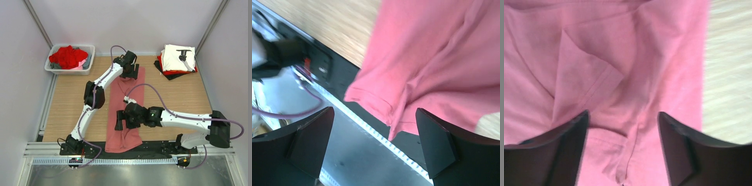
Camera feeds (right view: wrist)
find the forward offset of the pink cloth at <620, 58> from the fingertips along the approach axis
About 5.8 cm.
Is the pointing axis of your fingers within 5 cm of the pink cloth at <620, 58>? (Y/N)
Y
